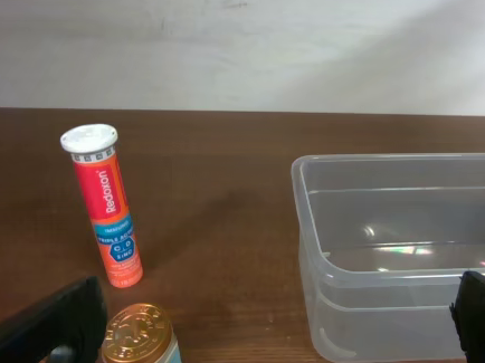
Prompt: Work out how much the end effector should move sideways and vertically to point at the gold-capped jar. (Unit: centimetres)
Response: 8.2 to the left and 10.9 down

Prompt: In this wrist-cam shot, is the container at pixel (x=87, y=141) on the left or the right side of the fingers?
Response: left

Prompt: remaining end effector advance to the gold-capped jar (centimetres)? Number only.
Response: 7.1

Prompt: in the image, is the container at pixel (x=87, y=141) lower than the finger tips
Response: no

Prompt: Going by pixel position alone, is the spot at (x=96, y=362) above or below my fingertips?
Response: below

